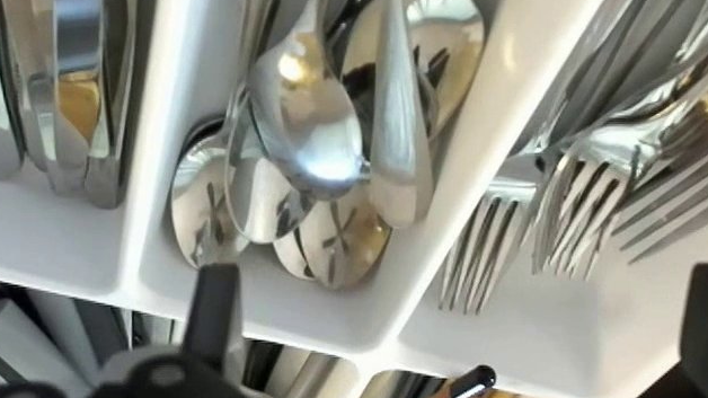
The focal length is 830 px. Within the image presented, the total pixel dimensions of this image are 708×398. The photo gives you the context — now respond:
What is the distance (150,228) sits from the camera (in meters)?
0.262

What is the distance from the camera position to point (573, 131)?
264 mm

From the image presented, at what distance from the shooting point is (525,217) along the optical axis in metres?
0.284

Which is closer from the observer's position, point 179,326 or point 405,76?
point 405,76

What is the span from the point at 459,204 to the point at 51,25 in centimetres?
12.8

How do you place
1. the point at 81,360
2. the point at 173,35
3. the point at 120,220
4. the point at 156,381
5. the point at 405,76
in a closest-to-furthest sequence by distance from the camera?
the point at 156,381, the point at 173,35, the point at 405,76, the point at 120,220, the point at 81,360

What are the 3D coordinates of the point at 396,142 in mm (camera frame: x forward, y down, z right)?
(240, -16, 12)

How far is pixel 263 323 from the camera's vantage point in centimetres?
28.8

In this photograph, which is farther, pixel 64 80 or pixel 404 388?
pixel 404 388

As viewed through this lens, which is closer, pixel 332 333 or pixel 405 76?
pixel 405 76

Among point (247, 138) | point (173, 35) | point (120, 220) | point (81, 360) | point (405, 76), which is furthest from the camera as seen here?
point (81, 360)

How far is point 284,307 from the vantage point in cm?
29.2

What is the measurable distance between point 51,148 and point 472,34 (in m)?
0.142

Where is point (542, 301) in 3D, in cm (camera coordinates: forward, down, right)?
(31.0, 3.8, 7.0)

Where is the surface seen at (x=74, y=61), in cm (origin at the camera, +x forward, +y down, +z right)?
(24.2, -4.1, -8.3)

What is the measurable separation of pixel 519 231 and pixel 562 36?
0.102 metres

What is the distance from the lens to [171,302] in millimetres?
281

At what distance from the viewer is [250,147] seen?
0.254 m

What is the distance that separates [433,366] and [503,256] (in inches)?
1.83

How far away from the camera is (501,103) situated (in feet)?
0.731

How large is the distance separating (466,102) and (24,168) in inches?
6.08

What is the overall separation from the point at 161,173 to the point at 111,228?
0.178 feet

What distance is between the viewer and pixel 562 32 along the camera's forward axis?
200 millimetres
